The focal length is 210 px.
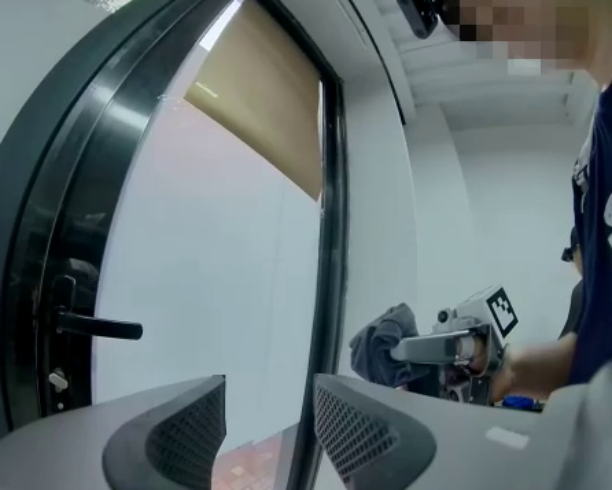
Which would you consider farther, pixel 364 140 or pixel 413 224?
pixel 364 140

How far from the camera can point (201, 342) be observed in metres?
0.348

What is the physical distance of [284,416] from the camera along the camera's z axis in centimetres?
54.2

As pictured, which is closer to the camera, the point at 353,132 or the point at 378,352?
the point at 378,352

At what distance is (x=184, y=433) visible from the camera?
0.054m

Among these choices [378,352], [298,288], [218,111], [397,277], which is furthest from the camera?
[397,277]

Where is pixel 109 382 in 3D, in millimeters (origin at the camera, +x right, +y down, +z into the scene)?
(-305, 208, 188)

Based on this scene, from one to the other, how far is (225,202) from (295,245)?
0.286 meters

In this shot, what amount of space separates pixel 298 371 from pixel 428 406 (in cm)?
68.3

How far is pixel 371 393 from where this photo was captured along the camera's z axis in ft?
0.253

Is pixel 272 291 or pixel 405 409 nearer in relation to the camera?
pixel 405 409

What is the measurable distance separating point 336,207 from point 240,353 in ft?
2.304

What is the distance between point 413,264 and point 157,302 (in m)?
0.826

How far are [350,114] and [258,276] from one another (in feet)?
3.479

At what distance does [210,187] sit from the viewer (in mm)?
419

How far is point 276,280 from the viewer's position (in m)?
0.574

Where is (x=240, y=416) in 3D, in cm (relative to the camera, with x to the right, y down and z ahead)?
(-15.0, 43.0, 39.2)

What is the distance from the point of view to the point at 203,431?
0.219ft

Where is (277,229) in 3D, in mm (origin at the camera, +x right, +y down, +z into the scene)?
(-81, -45, 604)

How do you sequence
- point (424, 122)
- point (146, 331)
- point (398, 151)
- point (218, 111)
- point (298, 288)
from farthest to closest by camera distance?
point (424, 122), point (398, 151), point (298, 288), point (218, 111), point (146, 331)

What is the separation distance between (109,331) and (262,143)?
1.911 ft

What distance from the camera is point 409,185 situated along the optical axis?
87.9 cm

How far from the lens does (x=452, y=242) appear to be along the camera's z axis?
114.4cm
